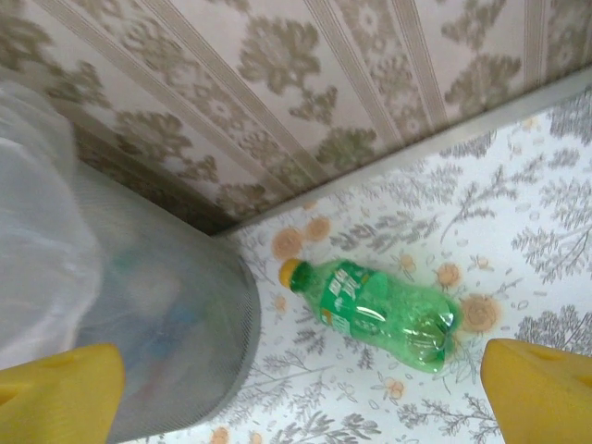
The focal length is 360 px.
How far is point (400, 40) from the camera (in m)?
0.285
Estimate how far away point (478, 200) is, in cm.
32.3
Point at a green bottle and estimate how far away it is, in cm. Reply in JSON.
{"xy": [401, 318], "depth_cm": 26.5}
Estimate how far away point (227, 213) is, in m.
0.464
